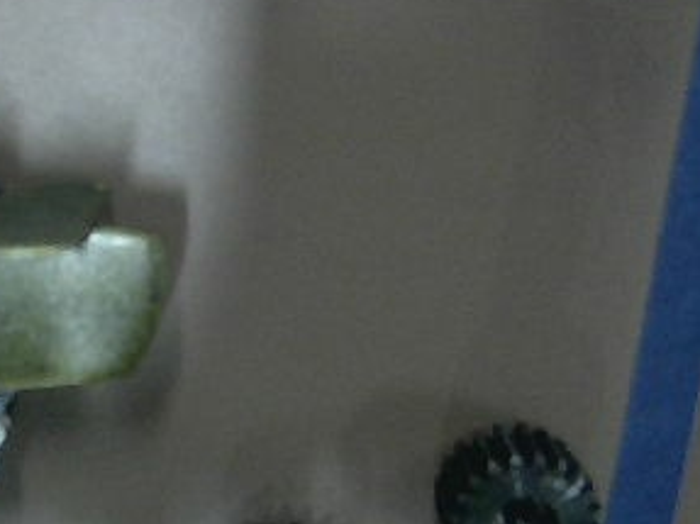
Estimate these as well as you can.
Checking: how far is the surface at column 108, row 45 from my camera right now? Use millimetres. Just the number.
148

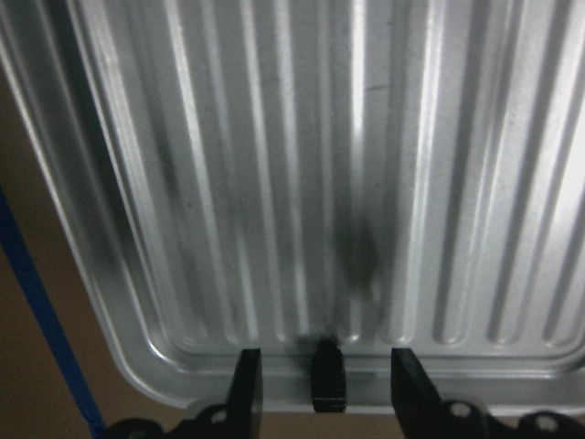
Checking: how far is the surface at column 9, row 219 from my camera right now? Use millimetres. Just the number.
157

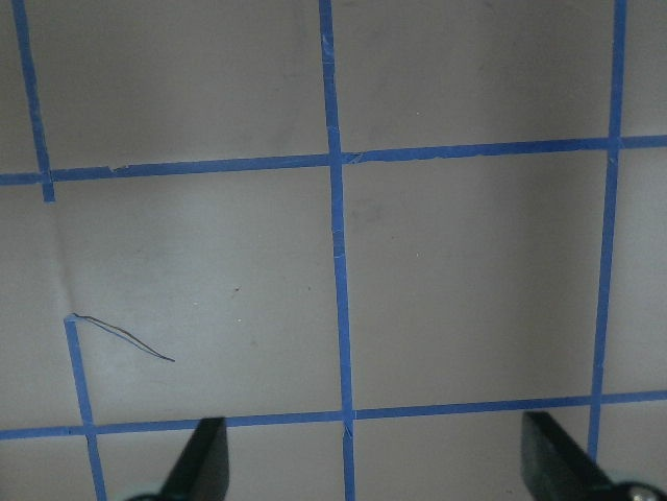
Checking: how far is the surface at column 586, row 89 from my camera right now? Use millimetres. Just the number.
406

